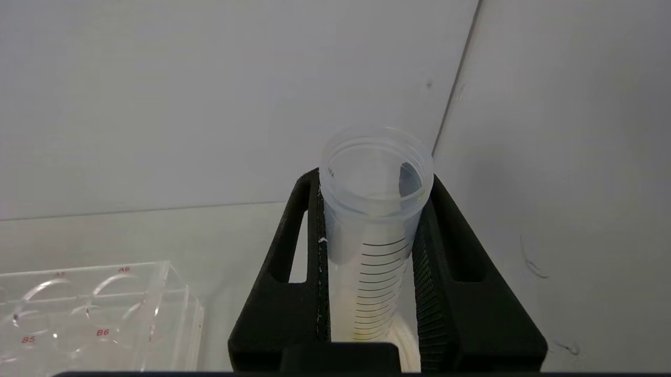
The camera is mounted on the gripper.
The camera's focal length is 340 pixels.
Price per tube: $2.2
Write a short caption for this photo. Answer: Robot gripper holding a clear graduated tube
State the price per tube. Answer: $2.2
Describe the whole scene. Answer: A black gripper holds a clear tube with dark graduation lines and an open top. To the left is a clear rack with round openings and red labels such as A6 and B6. The background is plain and pale grey, with a few dark marks on the right.
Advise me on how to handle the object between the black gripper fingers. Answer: Hold the clear plastic tube upright with a gentle, even grip so it doesn't slip or get squeezed out of shape.
Which is the more faraway one, the empty graduated test tube at (375, 209) or pixel (126, 331)? Answer: pixel (126, 331)
